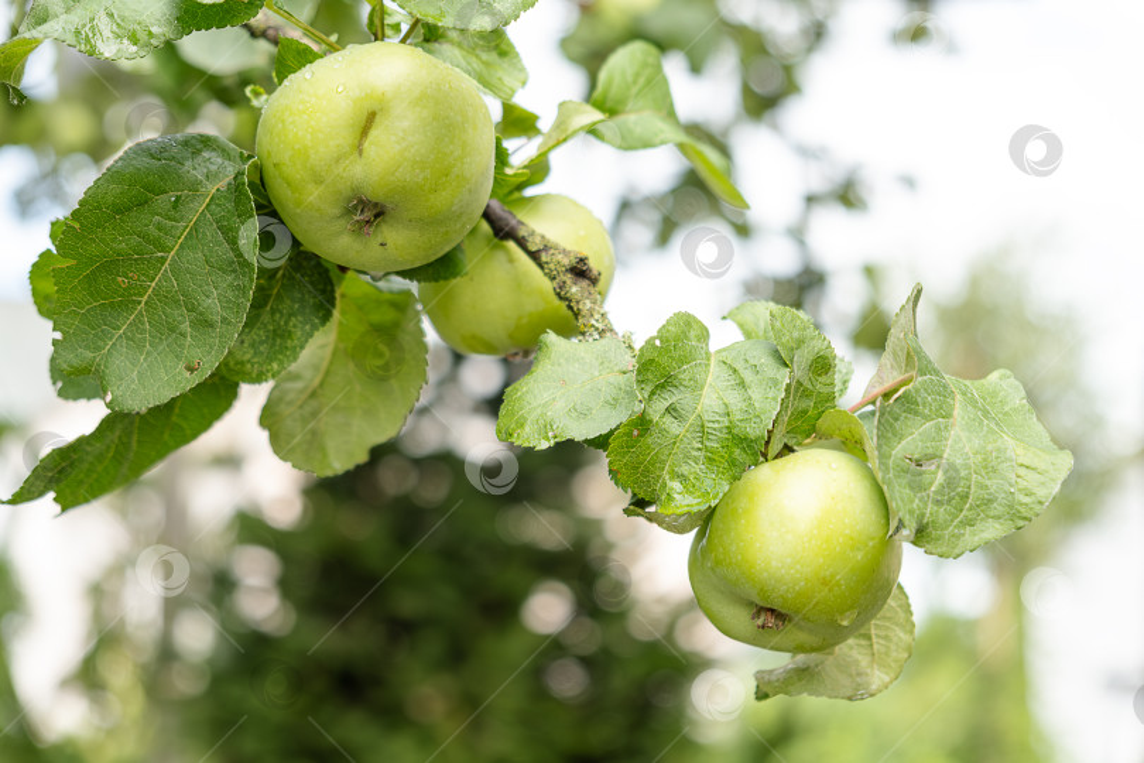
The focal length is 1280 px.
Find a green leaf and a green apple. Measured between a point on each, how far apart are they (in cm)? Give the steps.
Green leaf: pixel (157, 270), depth ≈ 34.6 cm
Green apple: pixel (377, 156), depth ≈ 35.0 cm
Offset in the image plane ≈ 6.7 cm
Depth offset = 35.0 − 34.6 = 0.4 cm
Distance = √(offset in the image plane² + depth offset²) = √(6.7² + 0.4²) = 6.7 cm
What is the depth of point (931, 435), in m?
0.331
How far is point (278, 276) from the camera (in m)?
0.385
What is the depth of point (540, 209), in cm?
43.9
